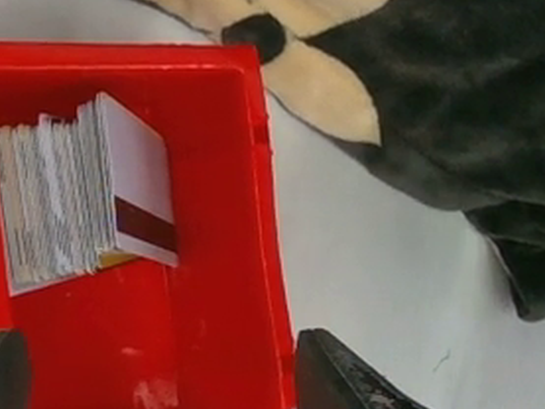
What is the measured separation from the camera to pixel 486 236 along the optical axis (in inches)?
19.86

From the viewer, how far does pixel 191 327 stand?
1.209 ft

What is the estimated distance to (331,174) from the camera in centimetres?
44.6

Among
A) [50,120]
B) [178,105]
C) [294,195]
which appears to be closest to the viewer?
[50,120]

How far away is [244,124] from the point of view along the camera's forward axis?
1.070 ft

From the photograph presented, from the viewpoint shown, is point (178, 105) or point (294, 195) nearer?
point (178, 105)

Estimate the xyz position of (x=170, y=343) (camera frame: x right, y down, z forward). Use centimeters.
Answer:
(-4.7, 6.3, 38.0)

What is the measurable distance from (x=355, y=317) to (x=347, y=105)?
11.1cm

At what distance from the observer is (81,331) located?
0.357m

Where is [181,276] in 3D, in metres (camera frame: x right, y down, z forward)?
(-0.041, 0.032, 0.370)

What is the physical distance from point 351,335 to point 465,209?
0.096 meters

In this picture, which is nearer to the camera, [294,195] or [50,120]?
[50,120]

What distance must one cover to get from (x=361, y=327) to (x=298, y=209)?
0.072 metres

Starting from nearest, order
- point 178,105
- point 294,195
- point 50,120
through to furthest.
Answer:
point 50,120 → point 178,105 → point 294,195

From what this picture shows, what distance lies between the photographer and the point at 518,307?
503mm

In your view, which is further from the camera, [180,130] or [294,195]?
[294,195]

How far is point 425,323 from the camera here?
0.476m

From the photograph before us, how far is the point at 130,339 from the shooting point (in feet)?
1.212

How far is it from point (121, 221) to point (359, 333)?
0.196 metres

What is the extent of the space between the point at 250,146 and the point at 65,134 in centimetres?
7.1

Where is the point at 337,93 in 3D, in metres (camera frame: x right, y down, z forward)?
(0.029, -0.052, 0.412)

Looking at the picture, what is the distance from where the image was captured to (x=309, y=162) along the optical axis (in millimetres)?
438

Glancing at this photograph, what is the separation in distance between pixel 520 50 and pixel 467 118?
0.051m
